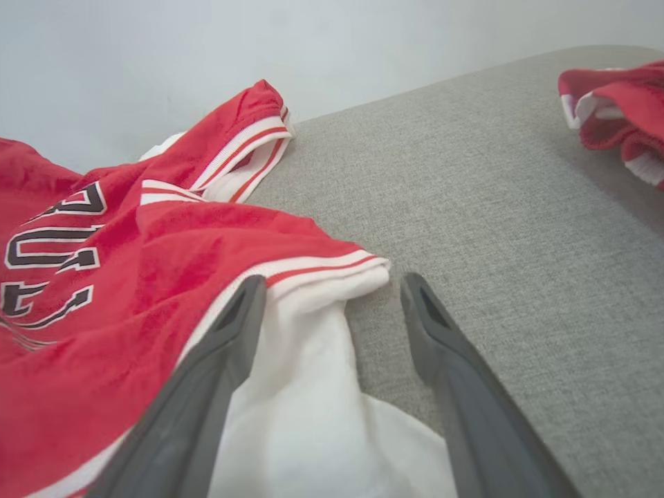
<question>Estimate depth: point 473,55. Answer in cm.</question>
<answer>47.1 cm or so.</answer>
<question>For this image, determine the depth of point 625,106. Answer in cm.</question>
<answer>The camera is 12.9 cm from point 625,106.</answer>
<question>Order point 436,348 and point 540,49 by distance to the camera: which is closest?</question>
<answer>Point 436,348 sits closer.</answer>
<question>Is distance camera to point 523,19 smaller than 25 cm?</question>
<answer>no</answer>
<question>For this image, determine the depth of point 366,367. Answer in cm.</question>
<answer>It's about 11.7 cm away.</answer>
<question>Guess how far point 427,419 is from the lens. Answer in cm.</question>
<answer>The depth is 10.2 cm.</answer>
